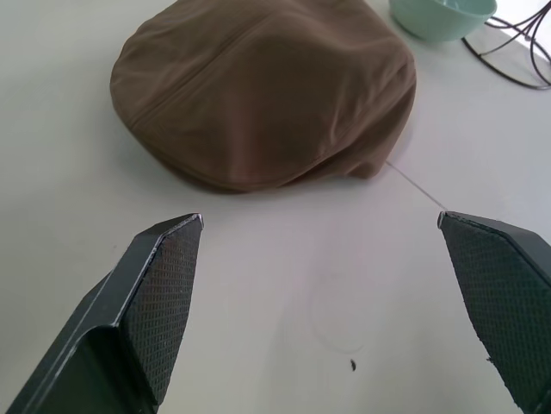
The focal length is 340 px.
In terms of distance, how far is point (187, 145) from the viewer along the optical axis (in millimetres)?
233

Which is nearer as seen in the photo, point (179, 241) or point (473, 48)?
point (179, 241)

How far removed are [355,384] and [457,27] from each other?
458mm

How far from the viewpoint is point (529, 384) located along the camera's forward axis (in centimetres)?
6.6

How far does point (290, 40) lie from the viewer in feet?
0.75

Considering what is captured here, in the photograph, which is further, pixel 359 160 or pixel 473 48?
pixel 473 48

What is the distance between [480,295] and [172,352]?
0.245 feet

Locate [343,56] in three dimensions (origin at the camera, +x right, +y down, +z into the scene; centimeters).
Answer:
(5.1, -10.5, 23.6)

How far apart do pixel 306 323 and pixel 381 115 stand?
0.585 feet

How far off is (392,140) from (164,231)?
26.0 centimetres

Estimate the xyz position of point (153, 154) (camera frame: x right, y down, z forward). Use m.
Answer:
(-0.085, -0.037, 0.244)

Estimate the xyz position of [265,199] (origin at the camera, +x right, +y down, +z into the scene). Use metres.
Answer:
(-0.004, -0.006, 0.265)

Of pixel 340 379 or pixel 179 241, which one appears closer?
pixel 179 241

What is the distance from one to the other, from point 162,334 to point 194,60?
0.21m

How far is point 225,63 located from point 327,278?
16.6 centimetres

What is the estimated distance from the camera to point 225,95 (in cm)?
22.7

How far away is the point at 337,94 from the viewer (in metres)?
0.24

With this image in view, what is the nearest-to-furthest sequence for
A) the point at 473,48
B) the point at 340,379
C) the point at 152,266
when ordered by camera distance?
the point at 152,266
the point at 340,379
the point at 473,48

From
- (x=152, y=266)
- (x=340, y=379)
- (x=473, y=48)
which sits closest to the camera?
(x=152, y=266)

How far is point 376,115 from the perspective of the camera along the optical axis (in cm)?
27.5

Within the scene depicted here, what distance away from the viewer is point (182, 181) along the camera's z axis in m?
0.25

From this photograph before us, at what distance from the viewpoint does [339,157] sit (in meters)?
0.28

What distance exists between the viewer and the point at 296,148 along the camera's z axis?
24.4 cm
